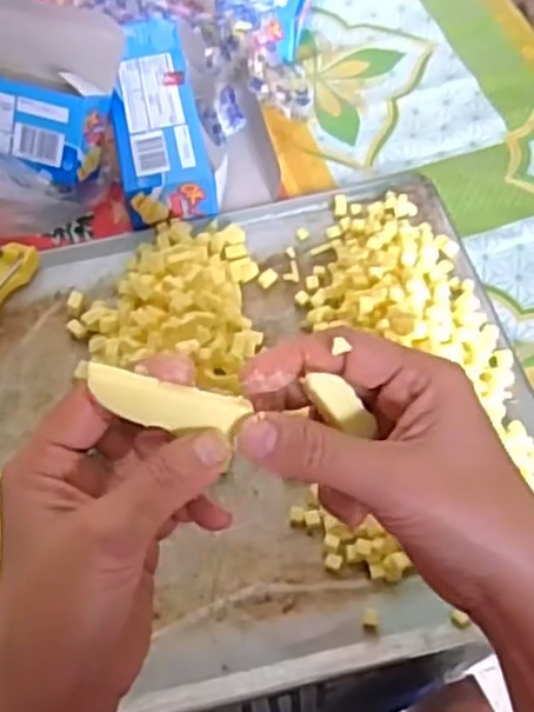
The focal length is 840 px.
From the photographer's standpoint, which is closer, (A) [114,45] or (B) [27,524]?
(B) [27,524]

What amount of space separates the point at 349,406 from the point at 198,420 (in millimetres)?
60

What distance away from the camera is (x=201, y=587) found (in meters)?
0.50

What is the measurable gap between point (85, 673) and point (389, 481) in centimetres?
12.7

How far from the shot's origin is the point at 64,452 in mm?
317

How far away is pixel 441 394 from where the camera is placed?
1.053 feet

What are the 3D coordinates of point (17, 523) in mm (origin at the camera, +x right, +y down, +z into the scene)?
(-92, 62, 304)

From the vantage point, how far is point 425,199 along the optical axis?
0.64 m

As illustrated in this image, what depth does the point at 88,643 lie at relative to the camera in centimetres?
29.0

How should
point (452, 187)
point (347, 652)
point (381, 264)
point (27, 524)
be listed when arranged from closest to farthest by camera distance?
1. point (27, 524)
2. point (347, 652)
3. point (381, 264)
4. point (452, 187)

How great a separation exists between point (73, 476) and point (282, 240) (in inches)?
13.42

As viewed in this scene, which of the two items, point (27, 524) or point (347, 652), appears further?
point (347, 652)

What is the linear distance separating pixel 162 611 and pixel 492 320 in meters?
0.29

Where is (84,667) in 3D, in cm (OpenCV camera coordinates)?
(-6.4, 10.9, 29.2)

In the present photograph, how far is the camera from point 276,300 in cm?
60.3

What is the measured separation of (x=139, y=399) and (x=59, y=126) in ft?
1.14

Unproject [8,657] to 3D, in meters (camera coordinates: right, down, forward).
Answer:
(-0.091, 0.106, 0.290)

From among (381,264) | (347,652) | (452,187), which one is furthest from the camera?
(452,187)

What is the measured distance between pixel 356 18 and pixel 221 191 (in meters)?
0.22

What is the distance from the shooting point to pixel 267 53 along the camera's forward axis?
26.35 inches

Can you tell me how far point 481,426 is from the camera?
326 millimetres

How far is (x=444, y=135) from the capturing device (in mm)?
675

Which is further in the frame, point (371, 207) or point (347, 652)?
point (371, 207)
